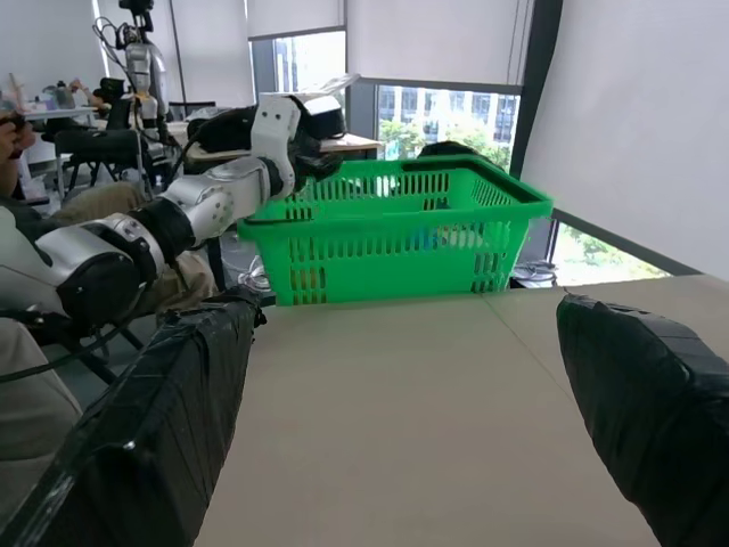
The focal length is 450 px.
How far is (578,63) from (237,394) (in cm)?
110.4

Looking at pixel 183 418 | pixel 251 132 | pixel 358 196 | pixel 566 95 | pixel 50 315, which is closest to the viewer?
pixel 183 418

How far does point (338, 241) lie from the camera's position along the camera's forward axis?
51.3 centimetres

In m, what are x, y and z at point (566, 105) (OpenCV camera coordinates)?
(0.466, -0.376, 0.999)

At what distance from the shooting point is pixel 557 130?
1.03 metres

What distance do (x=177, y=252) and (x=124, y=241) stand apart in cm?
4.8

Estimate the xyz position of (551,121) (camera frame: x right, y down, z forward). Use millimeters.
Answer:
(452, -355, 1044)

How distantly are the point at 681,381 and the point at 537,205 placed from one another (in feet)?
1.68

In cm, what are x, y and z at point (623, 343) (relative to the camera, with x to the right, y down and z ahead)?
(4.6, 1.2, 7.7)

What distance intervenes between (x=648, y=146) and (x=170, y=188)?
84.9 cm

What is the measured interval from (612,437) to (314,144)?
1.558 feet

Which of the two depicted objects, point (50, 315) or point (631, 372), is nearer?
point (631, 372)

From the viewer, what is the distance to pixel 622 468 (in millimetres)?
77

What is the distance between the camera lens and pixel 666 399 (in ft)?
0.22

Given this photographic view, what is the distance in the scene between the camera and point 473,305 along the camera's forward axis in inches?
22.28

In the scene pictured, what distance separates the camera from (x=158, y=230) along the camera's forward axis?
37.6cm

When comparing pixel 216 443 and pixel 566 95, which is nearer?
pixel 216 443

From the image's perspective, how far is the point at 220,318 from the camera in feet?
0.28

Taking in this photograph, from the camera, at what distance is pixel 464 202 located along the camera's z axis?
2.520 feet

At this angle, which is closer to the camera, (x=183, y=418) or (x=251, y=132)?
(x=183, y=418)

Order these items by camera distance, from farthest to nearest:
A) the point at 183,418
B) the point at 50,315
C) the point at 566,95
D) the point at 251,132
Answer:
1. the point at 566,95
2. the point at 251,132
3. the point at 50,315
4. the point at 183,418

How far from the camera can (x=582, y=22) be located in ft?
3.05
